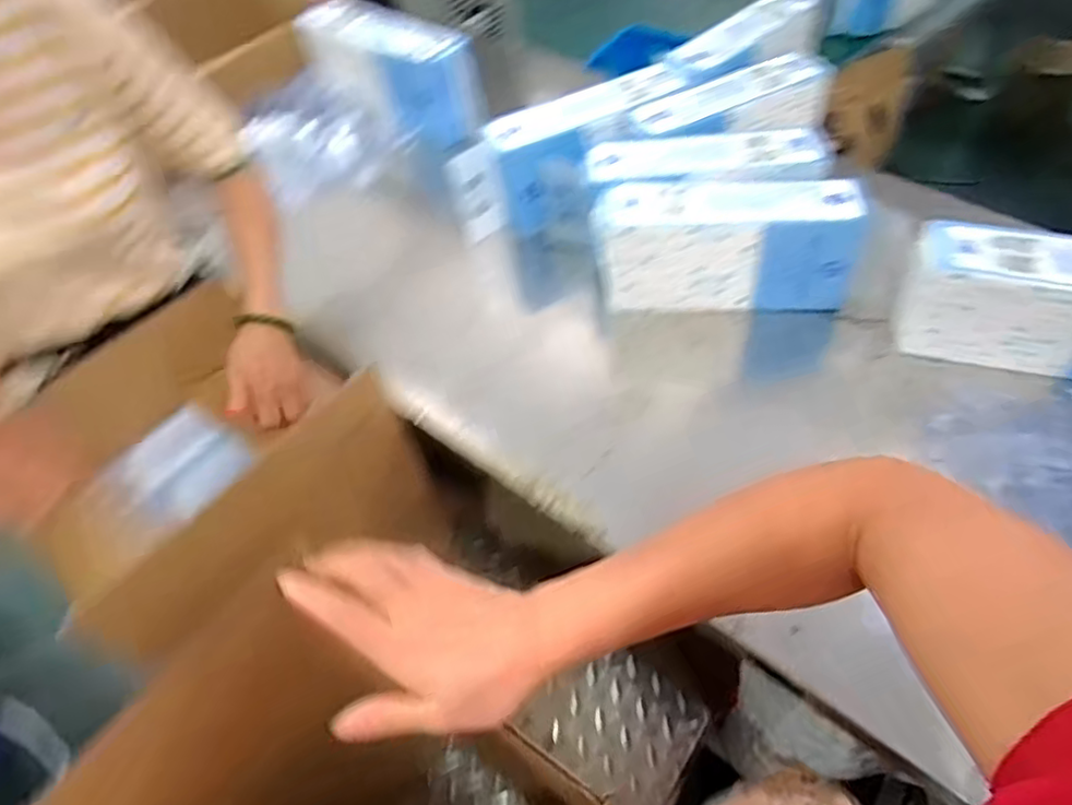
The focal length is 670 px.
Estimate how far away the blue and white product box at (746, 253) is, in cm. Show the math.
Edges: (594, 246), (862, 246)
Actual size ≈ 34.7 cm
Size in the image = 862 - 594 = 268 px
Depth = focal length × actual size / size in the image = 670 × 34.7 / 268 = 86.8 cm
